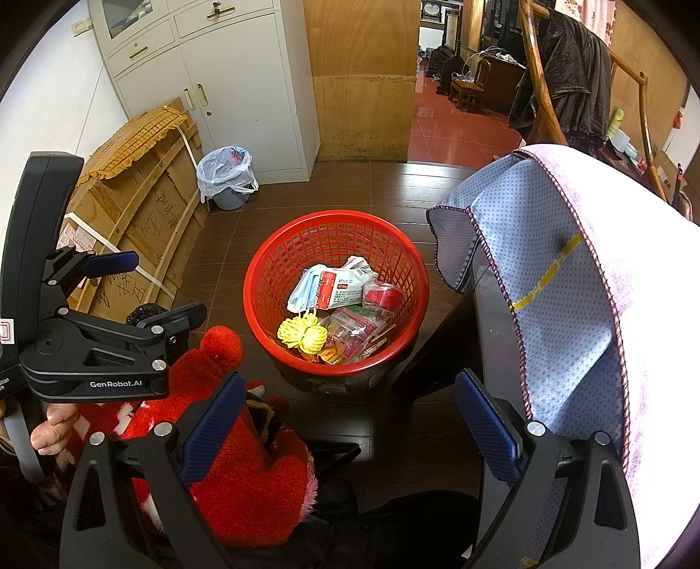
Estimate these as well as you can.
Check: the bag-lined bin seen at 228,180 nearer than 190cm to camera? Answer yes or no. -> Yes
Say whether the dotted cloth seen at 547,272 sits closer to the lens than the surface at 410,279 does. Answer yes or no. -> Yes
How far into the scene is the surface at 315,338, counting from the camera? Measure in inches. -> 11.2in
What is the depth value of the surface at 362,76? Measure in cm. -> 90.8cm
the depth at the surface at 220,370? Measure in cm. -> 22.0cm
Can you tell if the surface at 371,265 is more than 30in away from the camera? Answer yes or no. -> No
